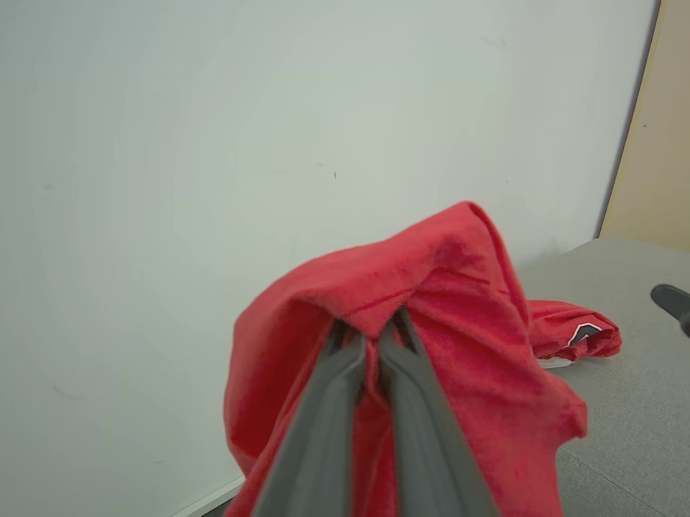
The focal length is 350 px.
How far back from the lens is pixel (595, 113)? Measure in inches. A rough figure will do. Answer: 45 in from the camera.
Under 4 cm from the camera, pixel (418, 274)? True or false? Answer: False.
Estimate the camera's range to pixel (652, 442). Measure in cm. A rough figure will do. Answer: About 37 cm.
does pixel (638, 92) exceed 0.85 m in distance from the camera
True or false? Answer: True.
